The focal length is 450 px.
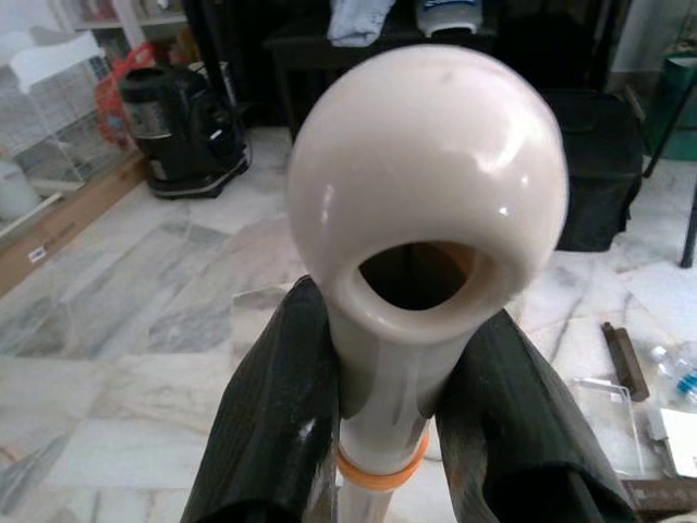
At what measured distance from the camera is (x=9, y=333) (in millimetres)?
1105

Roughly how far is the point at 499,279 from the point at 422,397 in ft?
0.086

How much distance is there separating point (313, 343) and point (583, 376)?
938 millimetres

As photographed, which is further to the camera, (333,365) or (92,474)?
(92,474)

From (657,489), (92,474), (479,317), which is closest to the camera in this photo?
(479,317)

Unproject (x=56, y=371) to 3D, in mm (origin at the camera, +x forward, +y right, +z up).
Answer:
(998, -687, -253)

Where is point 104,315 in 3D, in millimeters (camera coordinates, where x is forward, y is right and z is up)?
(1119, -645, -141)

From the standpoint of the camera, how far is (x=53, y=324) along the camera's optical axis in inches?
43.89

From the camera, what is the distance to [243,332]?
1.028 m

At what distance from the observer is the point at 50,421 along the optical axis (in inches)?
35.66

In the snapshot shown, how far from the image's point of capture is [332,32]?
3.974ft

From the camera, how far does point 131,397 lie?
925mm

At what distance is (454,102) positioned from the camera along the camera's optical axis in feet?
0.172

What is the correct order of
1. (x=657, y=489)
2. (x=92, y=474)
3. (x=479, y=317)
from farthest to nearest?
(x=92, y=474) → (x=657, y=489) → (x=479, y=317)

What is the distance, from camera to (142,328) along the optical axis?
42.19 inches

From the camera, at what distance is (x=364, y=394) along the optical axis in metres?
0.074

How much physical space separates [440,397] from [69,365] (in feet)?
3.849

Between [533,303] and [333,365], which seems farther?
[533,303]

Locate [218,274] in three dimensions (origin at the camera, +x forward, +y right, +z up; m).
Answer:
(1.194, -0.373, -0.037)

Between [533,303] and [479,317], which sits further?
[533,303]

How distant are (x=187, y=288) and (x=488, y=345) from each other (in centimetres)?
118.8

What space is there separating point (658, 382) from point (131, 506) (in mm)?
992

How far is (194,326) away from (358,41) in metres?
0.876
